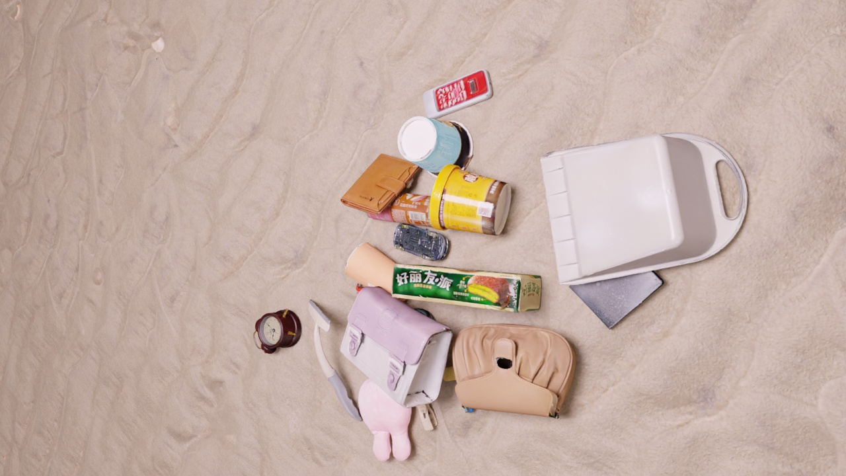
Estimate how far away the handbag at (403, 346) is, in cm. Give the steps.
Edges: (347, 323), (442, 378)
True size parallel to the image plane ≈ 19.4 cm
Size in the image = √((442 − 347)² + (378 − 323)²) = 110 px
Focal length ≈ 610 px
Distance from the camera = focal length × true size ÷ size in the image = 610 × 19.4 ÷ 110 = 107.6 cm
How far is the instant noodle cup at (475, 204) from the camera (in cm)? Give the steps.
Edges: (429, 199), (511, 199)
True size parallel to the image plane ≈ 14.2 cm
Size in the image = 511 − 429 = 82 px
Distance from the camera = focal length × true size ÷ size in the image = 610 × 14.2 ÷ 82 = 105.6 cm
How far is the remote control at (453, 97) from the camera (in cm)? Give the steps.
Edges: (424, 107), (491, 82)
True size parallel to the image plane ≈ 13.3 cm
Size in the image = √((491 − 424)² + (107 − 82)²) = 72 px
Distance from the camera = focal length × true size ÷ size in the image = 610 × 13.3 ÷ 72 = 112.7 cm
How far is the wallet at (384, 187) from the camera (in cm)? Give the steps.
Edges: (403, 159), (358, 209)
True size parallel to the image plane ≈ 12.8 cm
Size in the image = √((403 − 358)² + (209 − 159)²) = 67 px
Distance from the camera = focal length × true size ÷ size in the image = 610 × 12.8 ÷ 67 = 116.5 cm
